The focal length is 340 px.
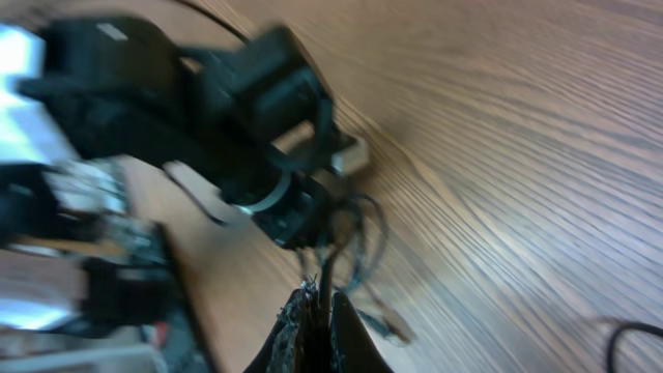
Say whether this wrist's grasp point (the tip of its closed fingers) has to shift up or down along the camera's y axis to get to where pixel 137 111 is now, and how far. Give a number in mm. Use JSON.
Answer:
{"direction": "up", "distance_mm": 74}

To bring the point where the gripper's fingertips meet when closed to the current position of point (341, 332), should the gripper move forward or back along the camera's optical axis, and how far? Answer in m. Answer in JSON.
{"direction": "back", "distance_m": 0.026}

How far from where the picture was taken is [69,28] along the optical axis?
176 millimetres

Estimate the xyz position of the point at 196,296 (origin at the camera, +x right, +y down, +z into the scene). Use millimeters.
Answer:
(-195, 166, 495)

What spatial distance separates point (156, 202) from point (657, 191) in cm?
67.6

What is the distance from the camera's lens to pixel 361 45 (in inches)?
17.36

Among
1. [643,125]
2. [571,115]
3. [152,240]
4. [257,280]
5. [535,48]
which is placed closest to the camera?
[643,125]

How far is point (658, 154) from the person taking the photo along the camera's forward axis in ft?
0.819

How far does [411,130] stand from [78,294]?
1.342 ft

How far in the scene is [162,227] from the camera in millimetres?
584

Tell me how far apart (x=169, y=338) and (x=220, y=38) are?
0.532m

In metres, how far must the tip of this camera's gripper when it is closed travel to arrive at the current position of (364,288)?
0.271

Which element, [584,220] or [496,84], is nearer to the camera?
[584,220]

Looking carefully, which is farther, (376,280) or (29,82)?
(376,280)

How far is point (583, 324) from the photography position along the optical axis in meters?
0.248

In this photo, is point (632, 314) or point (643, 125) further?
point (643, 125)

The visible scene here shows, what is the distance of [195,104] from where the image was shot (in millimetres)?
213

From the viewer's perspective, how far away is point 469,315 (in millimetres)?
291

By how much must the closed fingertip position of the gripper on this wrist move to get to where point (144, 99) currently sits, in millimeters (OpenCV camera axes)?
(-97, -80, 81)

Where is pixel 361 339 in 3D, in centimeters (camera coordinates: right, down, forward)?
(0.6, 3.0, 6.6)

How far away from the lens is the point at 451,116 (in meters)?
0.347

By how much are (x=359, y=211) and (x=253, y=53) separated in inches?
8.53

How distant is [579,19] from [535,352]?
29.3 cm

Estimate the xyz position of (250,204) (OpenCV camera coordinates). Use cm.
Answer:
(-6.6, 1.7, 28.3)

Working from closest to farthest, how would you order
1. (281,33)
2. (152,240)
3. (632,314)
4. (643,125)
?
1. (281,33)
2. (632,314)
3. (643,125)
4. (152,240)

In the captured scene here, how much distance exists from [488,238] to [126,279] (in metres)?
0.441

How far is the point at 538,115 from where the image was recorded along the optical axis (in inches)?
11.88
